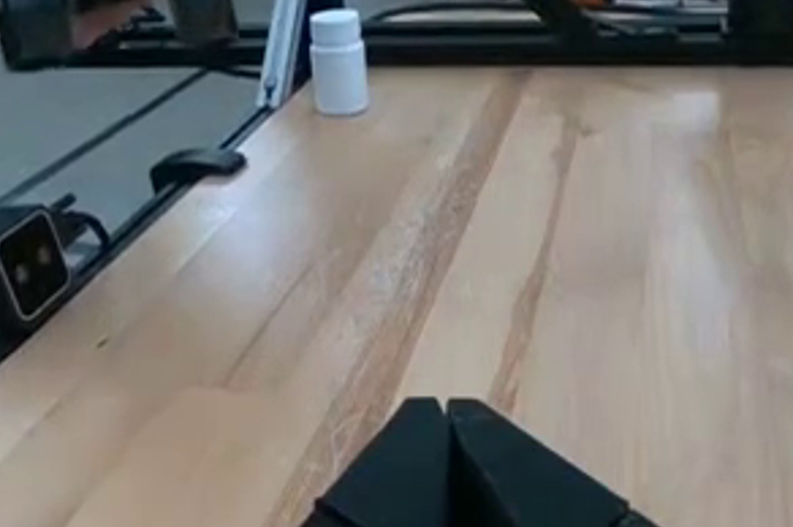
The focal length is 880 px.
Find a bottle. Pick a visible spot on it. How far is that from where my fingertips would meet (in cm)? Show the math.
Where the fingertips would meet: pixel (435, 431), depth ≈ 10.9 cm
Bottle: pixel (338, 47), depth ≈ 63.6 cm
Forward = object depth - fingertip depth = 63.6 - 10.9 = 52.7 cm
Right of the fingertips ≈ -1.9 cm
Down from the fingertips ≈ -18.8 cm
Distance = sqrt(forward^2 + right^2 + down^2) = sqrt(52.7^2 + (-1.9)^2 + (-18.8)^2) = 56.0 cm
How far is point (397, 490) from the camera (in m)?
0.077
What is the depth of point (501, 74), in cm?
71.6
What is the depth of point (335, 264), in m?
0.457
